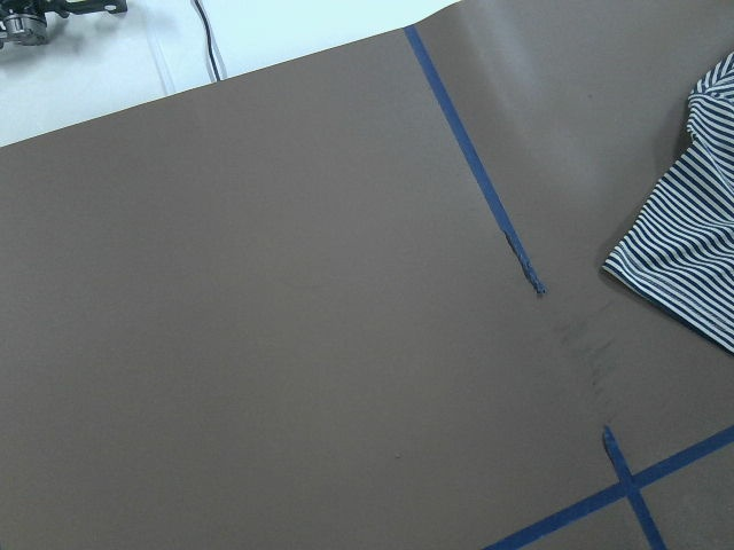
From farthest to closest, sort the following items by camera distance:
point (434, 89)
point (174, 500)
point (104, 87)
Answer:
point (104, 87) → point (434, 89) → point (174, 500)

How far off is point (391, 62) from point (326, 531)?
366 mm

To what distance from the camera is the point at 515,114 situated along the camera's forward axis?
446mm

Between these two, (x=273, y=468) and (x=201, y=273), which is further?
(x=201, y=273)

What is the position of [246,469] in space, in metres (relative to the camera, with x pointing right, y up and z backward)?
(-0.082, -0.129, -0.359)

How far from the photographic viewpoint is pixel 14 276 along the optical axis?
381mm

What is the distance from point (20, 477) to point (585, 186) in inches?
18.21

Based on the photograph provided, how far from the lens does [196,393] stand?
1.213 ft

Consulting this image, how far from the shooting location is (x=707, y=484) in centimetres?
37.9

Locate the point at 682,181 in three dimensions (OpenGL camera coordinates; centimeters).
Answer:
(26.0, 8.0, -43.9)

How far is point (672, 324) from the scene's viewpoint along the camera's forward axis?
1.341 feet

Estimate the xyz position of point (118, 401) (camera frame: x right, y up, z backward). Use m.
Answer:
(-0.170, -0.085, -0.364)

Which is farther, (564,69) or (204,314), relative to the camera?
(564,69)

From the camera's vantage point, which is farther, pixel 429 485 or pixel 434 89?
pixel 434 89

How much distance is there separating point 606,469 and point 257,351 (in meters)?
0.26

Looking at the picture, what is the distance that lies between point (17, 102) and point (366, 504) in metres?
0.49

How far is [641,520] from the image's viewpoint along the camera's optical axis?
0.37 metres

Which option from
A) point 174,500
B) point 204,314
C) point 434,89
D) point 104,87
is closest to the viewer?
point 174,500

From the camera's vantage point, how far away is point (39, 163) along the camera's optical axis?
0.41m

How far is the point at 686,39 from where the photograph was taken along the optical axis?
0.48 m

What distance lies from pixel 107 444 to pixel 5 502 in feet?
0.23

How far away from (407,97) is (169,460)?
12.98 inches

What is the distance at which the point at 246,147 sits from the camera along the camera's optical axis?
1.379 ft
